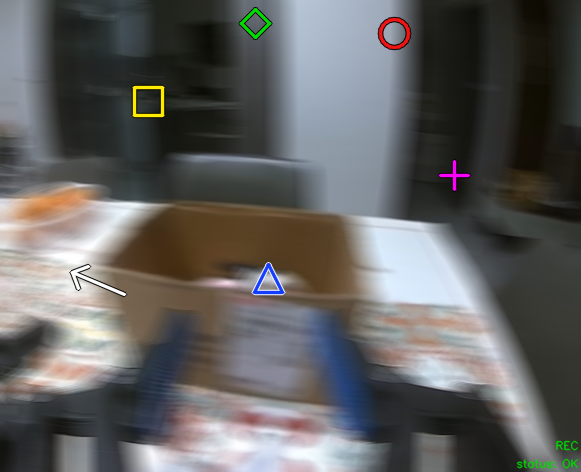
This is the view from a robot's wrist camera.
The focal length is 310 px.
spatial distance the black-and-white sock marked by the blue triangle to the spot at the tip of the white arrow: 398 mm.
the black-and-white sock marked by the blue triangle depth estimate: 294 mm.
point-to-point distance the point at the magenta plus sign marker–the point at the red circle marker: 2278 mm.
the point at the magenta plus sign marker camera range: 2971 mm.
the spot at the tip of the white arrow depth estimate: 447 mm.
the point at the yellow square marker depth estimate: 1446 mm.
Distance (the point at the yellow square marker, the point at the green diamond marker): 718 mm.
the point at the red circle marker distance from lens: 1123 mm.
